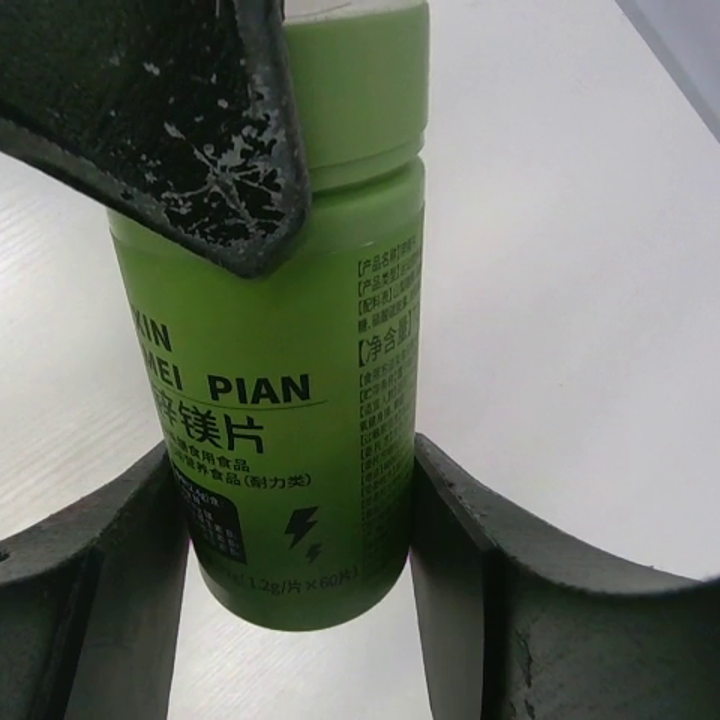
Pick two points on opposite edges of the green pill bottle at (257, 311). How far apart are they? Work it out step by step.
Actual size ~ 4.5 cm
Edge pixels: (132, 308), (417, 317)
Apparent size = sqrt((417 - 132)**2 + (317 - 308)**2) = 285 px
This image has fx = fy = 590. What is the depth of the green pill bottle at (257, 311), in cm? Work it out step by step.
Distance = focal length * actual size / apparent size = 590 * 4.5 / 285 = 9.3 cm
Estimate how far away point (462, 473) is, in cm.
11.2
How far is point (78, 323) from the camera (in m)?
0.333
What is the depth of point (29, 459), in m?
0.318
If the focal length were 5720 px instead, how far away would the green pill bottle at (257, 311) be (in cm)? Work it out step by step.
Distance = focal length * actual size / apparent size = 5720 * 4.5 / 285 = 90.3 cm
